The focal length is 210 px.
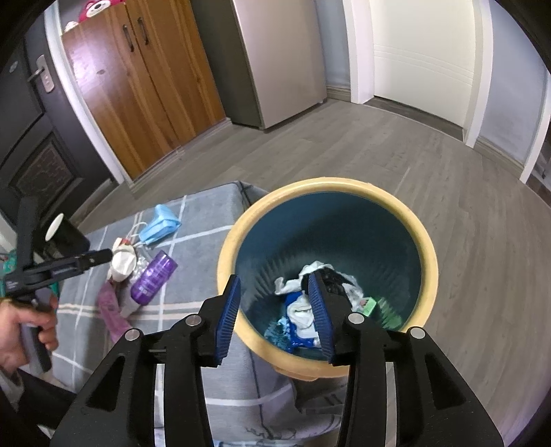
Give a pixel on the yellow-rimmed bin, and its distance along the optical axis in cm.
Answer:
[427, 248], 20.1 cm

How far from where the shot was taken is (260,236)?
1.009 ft

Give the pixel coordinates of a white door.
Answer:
(424, 48)

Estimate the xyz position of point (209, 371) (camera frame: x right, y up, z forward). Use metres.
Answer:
(-0.076, -0.164, 0.193)

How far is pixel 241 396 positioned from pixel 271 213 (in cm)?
24.3

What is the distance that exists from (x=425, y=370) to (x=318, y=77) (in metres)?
1.345

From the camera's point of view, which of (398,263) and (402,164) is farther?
(402,164)

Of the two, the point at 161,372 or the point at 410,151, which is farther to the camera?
the point at 410,151

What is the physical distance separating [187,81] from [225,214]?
83.0 cm

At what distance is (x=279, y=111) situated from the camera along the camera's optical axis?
946mm

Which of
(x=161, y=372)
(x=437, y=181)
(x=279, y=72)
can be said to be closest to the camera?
(x=161, y=372)

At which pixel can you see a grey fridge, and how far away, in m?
(276,58), 0.753 m

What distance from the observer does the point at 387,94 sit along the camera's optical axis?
1.100m

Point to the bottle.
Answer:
(155,275)

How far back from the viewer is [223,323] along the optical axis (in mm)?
78

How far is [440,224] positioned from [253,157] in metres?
0.748

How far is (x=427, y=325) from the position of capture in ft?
1.160

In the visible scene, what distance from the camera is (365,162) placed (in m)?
0.723

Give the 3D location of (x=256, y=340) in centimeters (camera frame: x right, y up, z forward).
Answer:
(-1.8, -10.8, 18.1)

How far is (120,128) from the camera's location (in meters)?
0.638

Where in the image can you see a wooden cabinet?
(138, 86)

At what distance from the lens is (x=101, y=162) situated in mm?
980
